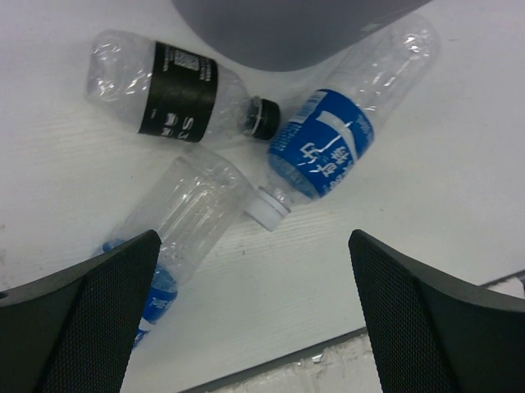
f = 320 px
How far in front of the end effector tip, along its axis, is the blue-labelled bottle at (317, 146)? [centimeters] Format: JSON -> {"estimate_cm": 10.3}
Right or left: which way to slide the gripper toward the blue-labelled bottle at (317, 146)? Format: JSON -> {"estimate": "right"}
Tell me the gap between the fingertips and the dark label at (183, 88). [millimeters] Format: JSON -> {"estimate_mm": 119}
